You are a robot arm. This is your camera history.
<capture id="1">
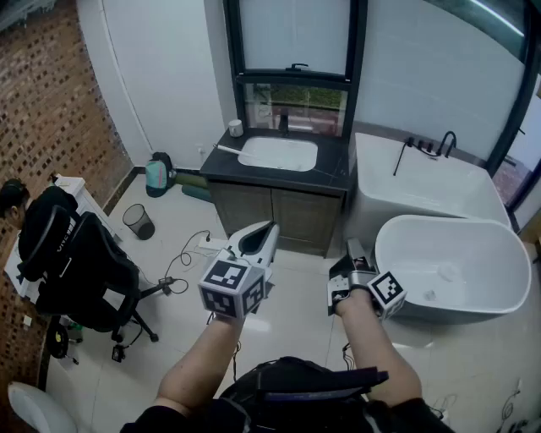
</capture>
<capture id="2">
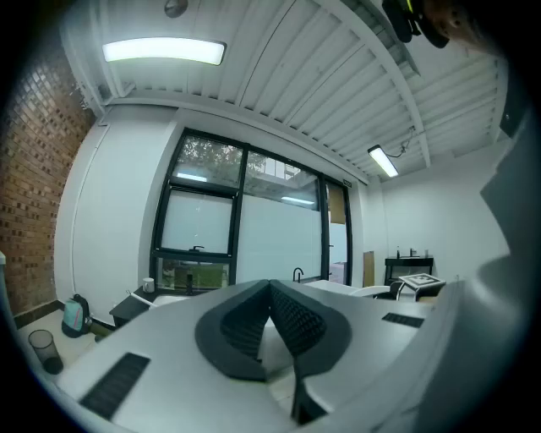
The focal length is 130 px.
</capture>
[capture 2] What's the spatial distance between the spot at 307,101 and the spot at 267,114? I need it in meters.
0.85 metres
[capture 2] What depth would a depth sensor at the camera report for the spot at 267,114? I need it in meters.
2.23 metres
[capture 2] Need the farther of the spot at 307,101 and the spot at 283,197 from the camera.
The spot at 283,197
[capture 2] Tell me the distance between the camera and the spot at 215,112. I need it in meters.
1.86 metres
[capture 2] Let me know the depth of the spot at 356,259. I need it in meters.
3.65 metres
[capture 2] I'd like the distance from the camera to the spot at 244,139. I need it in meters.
2.54 metres
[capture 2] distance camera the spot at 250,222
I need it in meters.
2.39 metres
